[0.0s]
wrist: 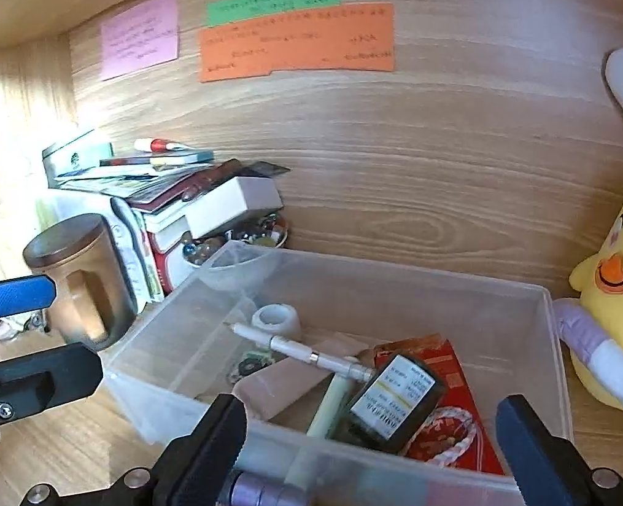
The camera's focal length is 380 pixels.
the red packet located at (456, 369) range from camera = 0.237 meters.
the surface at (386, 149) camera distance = 0.333 meters.
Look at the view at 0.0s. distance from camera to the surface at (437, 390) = 0.190 meters.
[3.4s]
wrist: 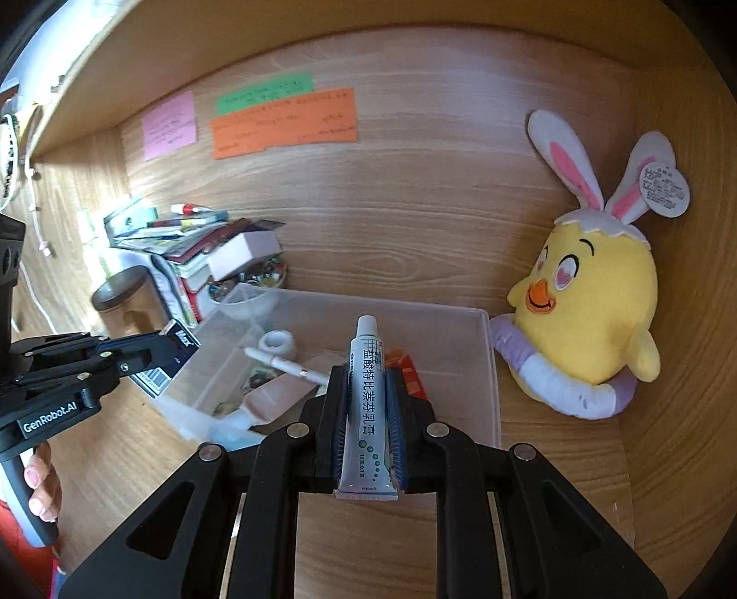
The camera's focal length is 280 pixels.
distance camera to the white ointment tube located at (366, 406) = 0.101 meters.
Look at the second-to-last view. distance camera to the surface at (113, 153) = 0.477 meters.
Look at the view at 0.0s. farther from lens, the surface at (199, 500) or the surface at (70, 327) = The surface at (70, 327).
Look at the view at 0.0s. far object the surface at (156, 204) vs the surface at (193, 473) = The surface at (156, 204).
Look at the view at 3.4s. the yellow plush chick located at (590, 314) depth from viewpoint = 0.156 meters.
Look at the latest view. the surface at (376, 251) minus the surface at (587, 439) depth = 0.157 meters.
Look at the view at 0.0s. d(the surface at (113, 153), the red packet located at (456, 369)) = 0.505 meters.
